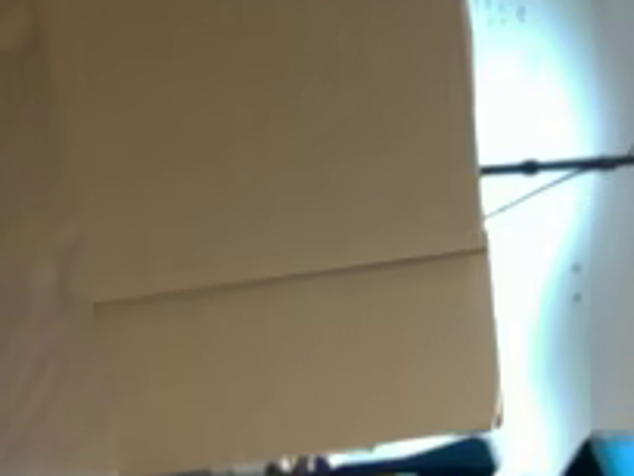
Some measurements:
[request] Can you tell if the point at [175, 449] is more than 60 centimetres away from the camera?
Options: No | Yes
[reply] Yes
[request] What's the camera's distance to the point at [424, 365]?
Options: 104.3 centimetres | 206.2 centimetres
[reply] 104.3 centimetres
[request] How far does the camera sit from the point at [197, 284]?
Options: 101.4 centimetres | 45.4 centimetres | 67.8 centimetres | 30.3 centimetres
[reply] 101.4 centimetres
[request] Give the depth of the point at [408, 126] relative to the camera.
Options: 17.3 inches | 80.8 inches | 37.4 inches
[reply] 37.4 inches
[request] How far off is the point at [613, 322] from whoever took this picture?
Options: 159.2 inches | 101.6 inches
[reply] 159.2 inches
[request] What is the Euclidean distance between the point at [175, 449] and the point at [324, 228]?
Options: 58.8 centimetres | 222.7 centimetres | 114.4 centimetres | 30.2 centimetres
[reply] 30.2 centimetres
